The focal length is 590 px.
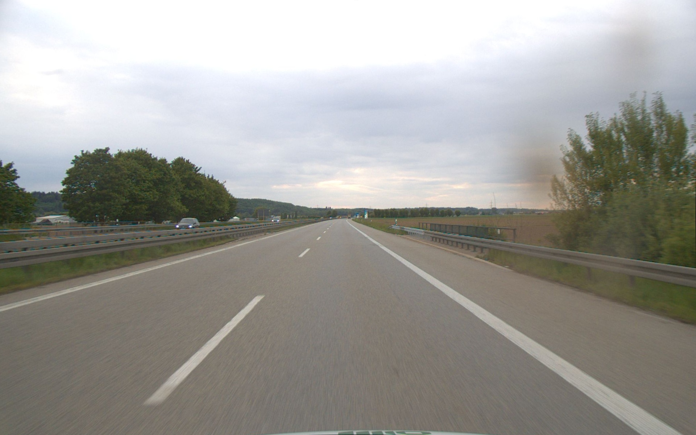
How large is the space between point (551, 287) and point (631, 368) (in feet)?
25.4

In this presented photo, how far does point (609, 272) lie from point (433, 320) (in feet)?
23.0

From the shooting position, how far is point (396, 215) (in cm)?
5977

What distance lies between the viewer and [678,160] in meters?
24.3

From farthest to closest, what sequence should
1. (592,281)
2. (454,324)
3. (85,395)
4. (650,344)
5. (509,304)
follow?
(592,281) > (509,304) > (454,324) > (650,344) > (85,395)

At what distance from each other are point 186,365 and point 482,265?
15179mm

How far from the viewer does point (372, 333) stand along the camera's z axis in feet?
25.7

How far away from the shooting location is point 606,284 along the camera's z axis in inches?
499

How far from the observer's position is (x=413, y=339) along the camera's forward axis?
7488mm

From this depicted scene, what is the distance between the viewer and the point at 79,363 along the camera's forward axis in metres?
6.12

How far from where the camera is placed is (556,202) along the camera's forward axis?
91.8 feet

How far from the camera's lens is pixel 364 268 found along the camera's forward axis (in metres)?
18.4

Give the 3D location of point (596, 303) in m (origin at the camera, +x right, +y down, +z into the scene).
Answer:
(4.62, 1.62, 11.14)

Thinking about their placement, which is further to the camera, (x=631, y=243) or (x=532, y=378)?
(x=631, y=243)

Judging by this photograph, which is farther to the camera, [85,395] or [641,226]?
[641,226]

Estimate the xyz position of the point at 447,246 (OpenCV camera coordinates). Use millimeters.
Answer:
(4962, 1647, 31142)

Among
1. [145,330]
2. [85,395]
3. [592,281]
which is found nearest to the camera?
[85,395]

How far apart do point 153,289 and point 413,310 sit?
575 cm

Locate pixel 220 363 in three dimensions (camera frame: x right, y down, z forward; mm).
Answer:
(-1401, 1502, 6179)

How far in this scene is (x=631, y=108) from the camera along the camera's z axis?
2458 centimetres

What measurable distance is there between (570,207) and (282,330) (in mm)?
22098

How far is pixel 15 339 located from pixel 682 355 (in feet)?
26.6
